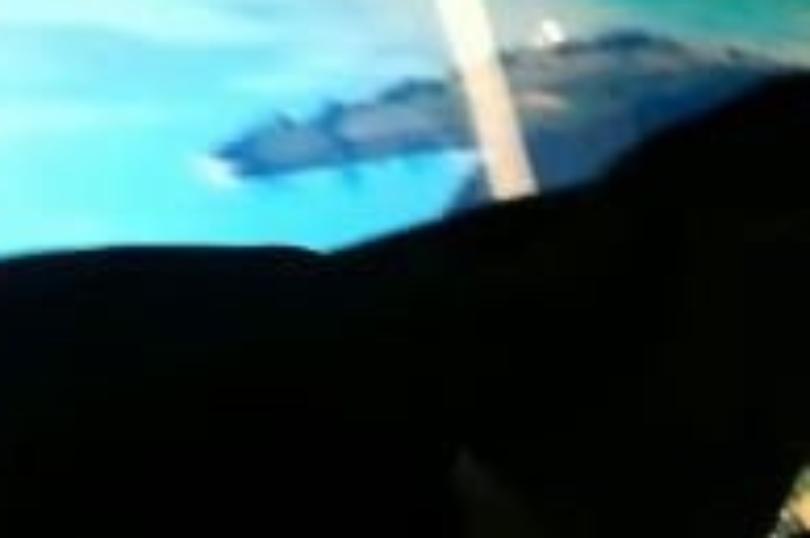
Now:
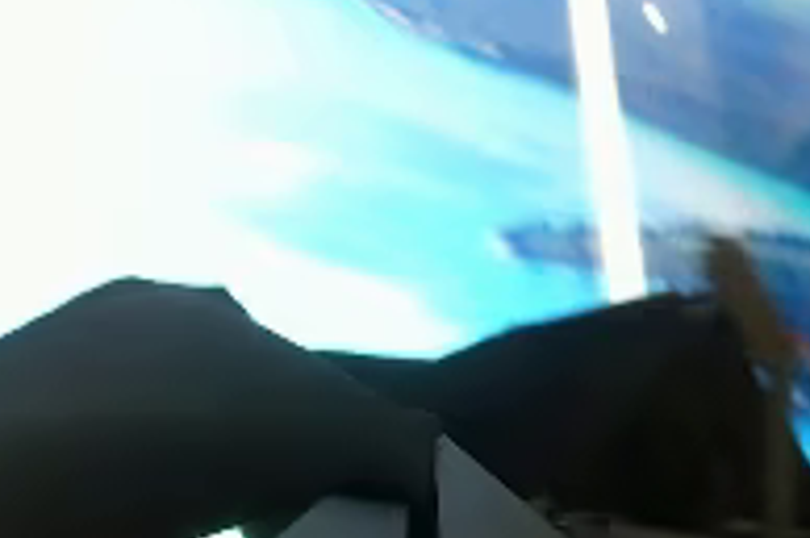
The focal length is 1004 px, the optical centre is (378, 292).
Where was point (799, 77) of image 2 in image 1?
out of view
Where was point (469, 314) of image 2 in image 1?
hidden
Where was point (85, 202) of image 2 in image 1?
out of view
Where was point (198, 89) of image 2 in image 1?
out of view
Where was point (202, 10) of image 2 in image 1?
out of view
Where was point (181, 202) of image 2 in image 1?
out of view
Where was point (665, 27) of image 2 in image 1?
out of view
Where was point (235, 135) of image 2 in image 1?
out of view
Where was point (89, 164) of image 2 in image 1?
out of view
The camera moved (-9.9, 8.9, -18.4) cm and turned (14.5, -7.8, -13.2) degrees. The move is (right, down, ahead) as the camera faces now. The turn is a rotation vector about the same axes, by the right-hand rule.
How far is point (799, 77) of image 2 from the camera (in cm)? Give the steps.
In image 1: out of view, so can't triangulate
Depth by eye ≈ 90.6 cm
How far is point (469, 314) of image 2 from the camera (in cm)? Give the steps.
In image 1: hidden, so can't triangulate
Depth by eye ≈ 62.6 cm
